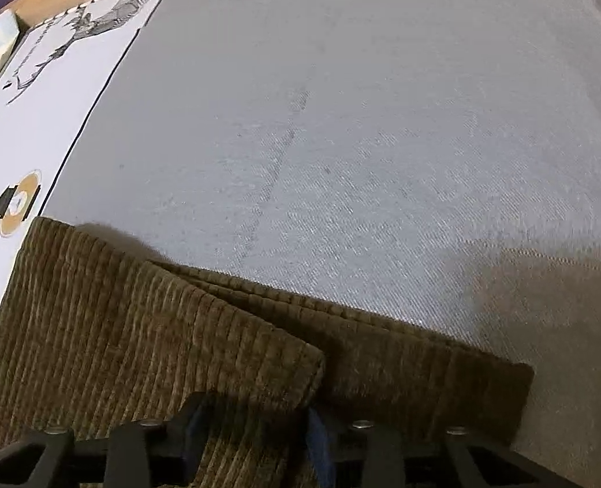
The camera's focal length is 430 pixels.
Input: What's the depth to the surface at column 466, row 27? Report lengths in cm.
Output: 21.9 cm.
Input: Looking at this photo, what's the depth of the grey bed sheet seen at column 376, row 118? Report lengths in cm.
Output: 21.2 cm.
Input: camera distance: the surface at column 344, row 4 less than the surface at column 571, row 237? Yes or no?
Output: No.
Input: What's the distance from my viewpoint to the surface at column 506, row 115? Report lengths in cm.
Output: 18.9 cm.
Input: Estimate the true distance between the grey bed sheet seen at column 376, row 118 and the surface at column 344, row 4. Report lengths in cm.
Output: 11.0 cm.
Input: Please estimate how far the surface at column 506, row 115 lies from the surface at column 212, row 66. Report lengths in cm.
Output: 19.3 cm.
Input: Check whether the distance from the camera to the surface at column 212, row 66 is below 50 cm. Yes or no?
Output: Yes.
